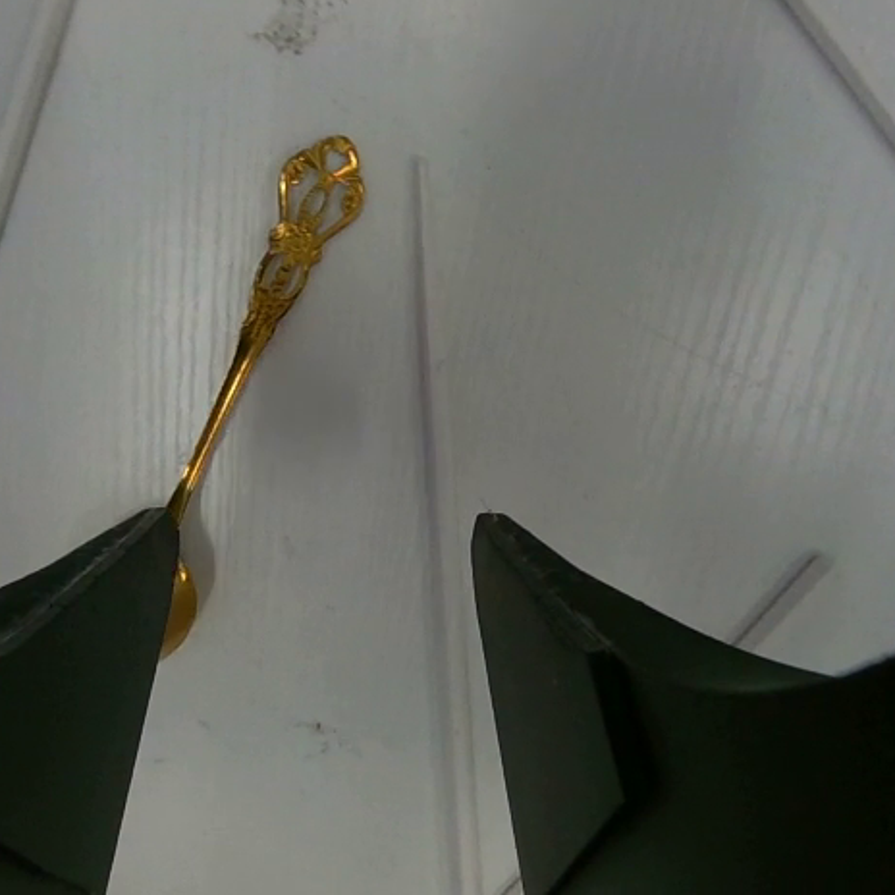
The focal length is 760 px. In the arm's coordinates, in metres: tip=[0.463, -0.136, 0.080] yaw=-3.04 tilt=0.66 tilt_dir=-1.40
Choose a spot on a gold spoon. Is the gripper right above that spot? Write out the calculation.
Gold spoon: pixel (321, 180)
Where the gripper would land: (339, 460)
Offset right in the image ≈ -0.004 m
Offset up in the image ≈ 0.072 m
Image right, in the arm's axes = (cos(yaw), sin(yaw)) = (cos(-3.04), sin(-3.04)) = (-0.995, -0.101)
Image up, in the arm's axes = (-sin(yaw), cos(yaw)) = (0.101, -0.995)
Move = offset right × image right + offset up × image up = -0.004 × (-0.995, -0.101) + 0.072 × (0.101, -0.995) = (0.011, -0.071) m
Goal = tip + move = (0.463, -0.136) + (0.011, -0.071) = (0.474, -0.207) m
Distance to move = √(0.011² + (-0.071)²) = 0.072 m
Lined up (within 0.02 m)? 0.072 ≥ 0.02, so no
